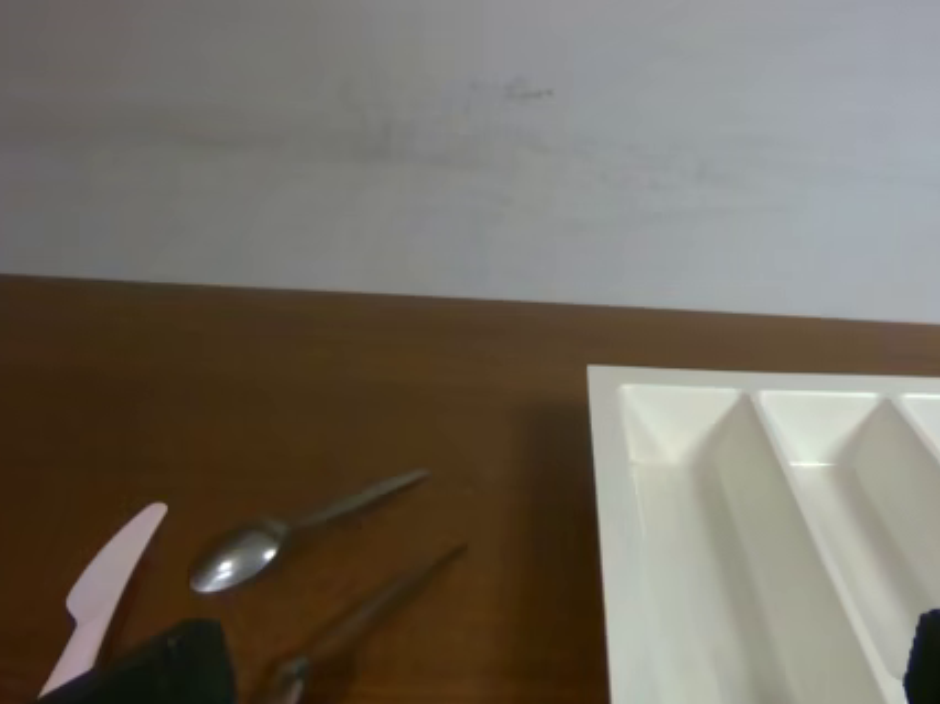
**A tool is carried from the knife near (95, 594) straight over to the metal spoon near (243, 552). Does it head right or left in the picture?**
Right.

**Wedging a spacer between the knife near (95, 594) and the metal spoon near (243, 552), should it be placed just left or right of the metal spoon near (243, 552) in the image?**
Left.

